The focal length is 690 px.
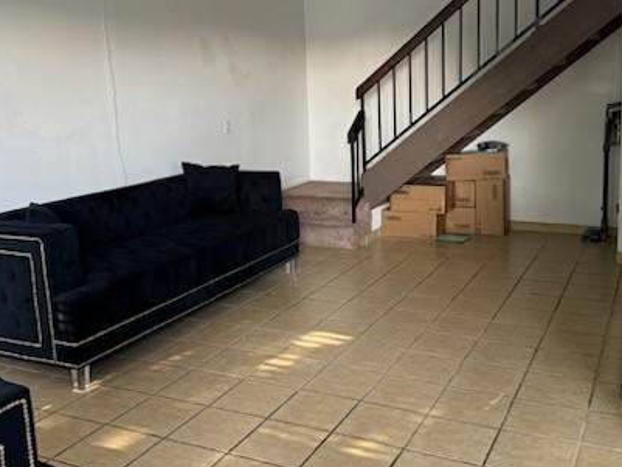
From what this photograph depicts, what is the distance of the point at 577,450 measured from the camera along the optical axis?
279 cm

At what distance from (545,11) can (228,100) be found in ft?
9.39

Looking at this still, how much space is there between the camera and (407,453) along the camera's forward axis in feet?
9.21

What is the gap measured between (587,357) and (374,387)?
3.82 ft

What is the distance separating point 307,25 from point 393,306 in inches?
150

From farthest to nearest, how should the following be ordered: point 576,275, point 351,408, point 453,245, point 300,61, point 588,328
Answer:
point 300,61
point 453,245
point 576,275
point 588,328
point 351,408

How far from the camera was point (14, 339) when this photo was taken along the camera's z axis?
11.7ft

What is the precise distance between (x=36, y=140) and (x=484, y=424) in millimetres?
3005

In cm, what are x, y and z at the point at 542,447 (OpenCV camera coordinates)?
(93, 86, 282)

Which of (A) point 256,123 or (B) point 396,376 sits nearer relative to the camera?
(B) point 396,376

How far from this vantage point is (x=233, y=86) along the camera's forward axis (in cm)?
604

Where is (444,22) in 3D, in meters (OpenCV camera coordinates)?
(1.16, -1.83, 5.89)

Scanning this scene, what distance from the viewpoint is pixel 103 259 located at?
3.98 m

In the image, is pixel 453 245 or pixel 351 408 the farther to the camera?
pixel 453 245

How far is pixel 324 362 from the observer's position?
3.72 m

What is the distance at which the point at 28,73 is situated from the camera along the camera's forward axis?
4.08 meters

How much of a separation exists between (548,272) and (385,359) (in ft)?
6.61

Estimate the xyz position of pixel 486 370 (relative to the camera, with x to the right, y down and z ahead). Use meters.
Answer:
(0.89, 0.69, 3.54)

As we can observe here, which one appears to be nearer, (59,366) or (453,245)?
(59,366)

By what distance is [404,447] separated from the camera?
286 cm

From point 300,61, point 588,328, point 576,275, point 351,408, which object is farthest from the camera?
point 300,61

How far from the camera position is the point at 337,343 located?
13.1 ft

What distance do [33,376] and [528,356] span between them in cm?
264
